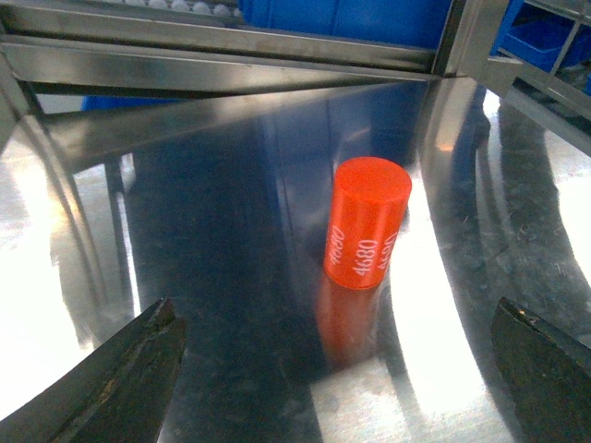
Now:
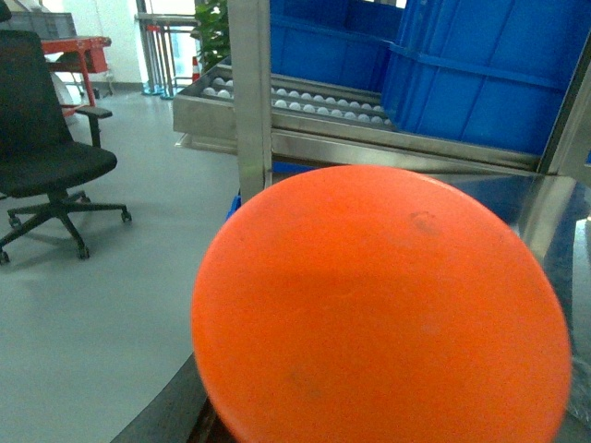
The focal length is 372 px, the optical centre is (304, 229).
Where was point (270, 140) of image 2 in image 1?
[3, 58]
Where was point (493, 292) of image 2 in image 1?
moved
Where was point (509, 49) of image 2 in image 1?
out of view
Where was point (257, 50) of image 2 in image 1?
out of view
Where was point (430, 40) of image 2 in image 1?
out of view
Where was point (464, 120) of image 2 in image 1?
[334, 2]
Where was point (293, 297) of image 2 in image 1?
out of view
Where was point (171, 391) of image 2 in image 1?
on the gripper
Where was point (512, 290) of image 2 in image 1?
moved
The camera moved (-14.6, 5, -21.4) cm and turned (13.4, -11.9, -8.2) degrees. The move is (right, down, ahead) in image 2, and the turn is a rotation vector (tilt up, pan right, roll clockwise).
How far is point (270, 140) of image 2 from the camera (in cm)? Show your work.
Same point in image 1: (3, 58)
Lens distortion: small
With the camera's turn undone = (3, 58) rotated by (-13.4, 11.9, 8.2) degrees = (146, 140)
Disparity in x = 146 - 270 = -124 px
Pixels from centre = 146 - 304 = -158 px
Depth = (focal length * move right - pixels from centre * move ahead) / disparity = (372 * (-14.6) - (-158) * (-21.4)) / (-124) = (-5431.2 - 3381.2) / (-124) = -8812.4 / (-124) = 71.1 cm
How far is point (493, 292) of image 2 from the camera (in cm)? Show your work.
Same point in image 1: it moved, so can't triangulate
Depth ≈ 6.4 cm
